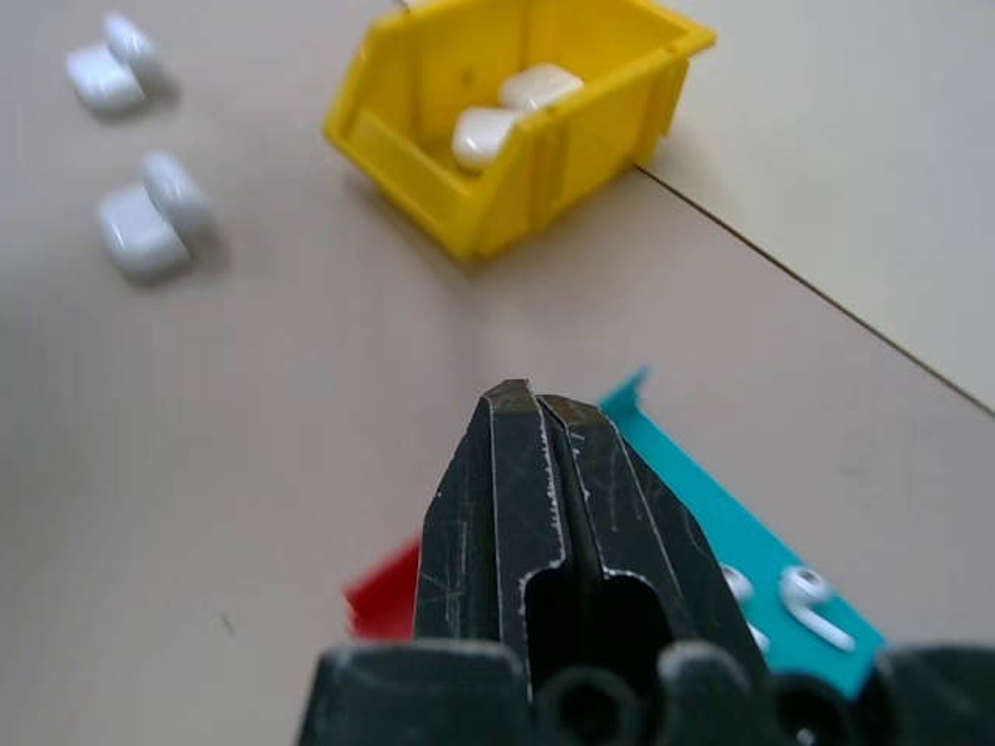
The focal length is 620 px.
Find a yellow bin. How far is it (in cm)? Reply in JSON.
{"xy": [468, 204], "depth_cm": 26.9}
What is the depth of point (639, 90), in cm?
29.2
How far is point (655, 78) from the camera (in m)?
0.293
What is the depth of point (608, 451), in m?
0.071
